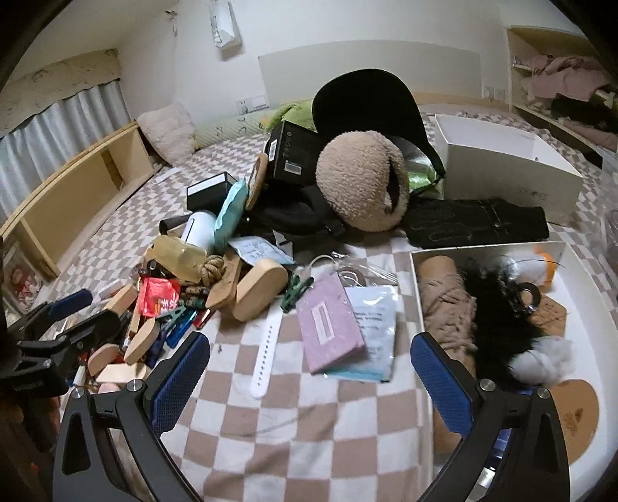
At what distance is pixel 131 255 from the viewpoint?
0.476 m

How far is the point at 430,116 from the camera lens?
30.74 inches

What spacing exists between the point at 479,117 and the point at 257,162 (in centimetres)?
107.1

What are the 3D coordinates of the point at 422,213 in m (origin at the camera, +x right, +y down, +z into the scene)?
(0.173, -0.082, 0.335)

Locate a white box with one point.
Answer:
(510, 170)

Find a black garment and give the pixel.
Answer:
(479,226)

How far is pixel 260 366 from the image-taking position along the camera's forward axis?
23.8 centimetres

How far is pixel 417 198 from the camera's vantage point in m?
0.370

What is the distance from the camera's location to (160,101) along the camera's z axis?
0.914 m

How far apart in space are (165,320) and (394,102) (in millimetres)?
473

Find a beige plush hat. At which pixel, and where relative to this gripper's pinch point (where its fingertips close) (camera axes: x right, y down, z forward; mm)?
(359, 182), offset (62, -145, 162)

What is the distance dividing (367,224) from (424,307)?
0.502 ft

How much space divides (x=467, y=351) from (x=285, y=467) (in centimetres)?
18.4

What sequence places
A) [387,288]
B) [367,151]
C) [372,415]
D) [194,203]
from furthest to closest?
[194,203] → [367,151] → [387,288] → [372,415]

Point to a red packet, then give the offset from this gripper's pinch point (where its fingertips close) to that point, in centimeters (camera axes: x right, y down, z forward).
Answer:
(159, 296), offset (-23.3, 1.1, 18.1)

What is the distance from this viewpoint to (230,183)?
15.91 inches

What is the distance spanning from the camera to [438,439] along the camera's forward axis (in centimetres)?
12.3

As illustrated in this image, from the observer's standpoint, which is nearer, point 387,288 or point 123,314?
point 387,288

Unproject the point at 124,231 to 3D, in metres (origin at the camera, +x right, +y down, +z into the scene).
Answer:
(-0.576, -0.105, 0.565)

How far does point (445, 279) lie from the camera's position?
0.209m

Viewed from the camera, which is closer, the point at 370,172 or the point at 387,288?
the point at 387,288

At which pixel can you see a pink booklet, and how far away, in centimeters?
(328,328), 23.4 centimeters

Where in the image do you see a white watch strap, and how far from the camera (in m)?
[265,353], 0.248 m
